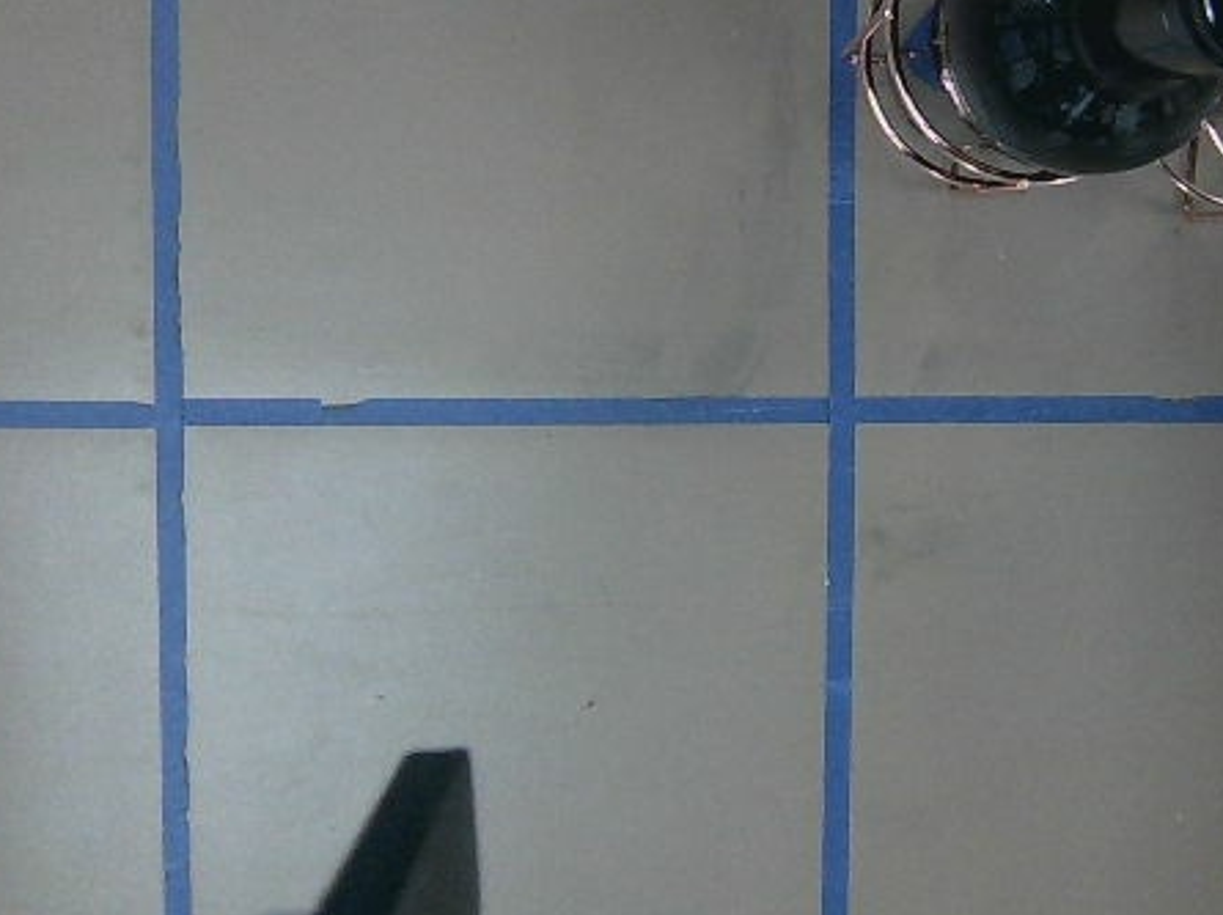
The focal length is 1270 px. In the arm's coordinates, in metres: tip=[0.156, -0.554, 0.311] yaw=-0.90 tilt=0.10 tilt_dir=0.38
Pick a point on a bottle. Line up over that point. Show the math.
Bottle: pixel (1092, 26)
Where the gripper would land: (771, 461)
Error right in the picture ≈ 0.065 m
Error up in the picture ≈ 0.117 m
Picture right, in the arm's axes = (cos(yaw), sin(yaw)) = (cos(-0.90), sin(-0.90)) = (0.622, -0.783)
Picture up, in the arm's axes = (-sin(yaw), cos(yaw)) = (0.783, 0.622)
Move = error right × picture right + error up × picture up = 0.065 × (0.622, -0.783) + 0.117 × (0.783, 0.622) = (0.132, 0.022) m
Goal = tip + move = (0.156, -0.554) + (0.132, 0.022) = (0.288, -0.532) m
Distance to move = √(0.132² + 0.022²) = 0.134 m
Lined up to begin with (within 0.02 m)? 0.134 ≥ 0.02, so no
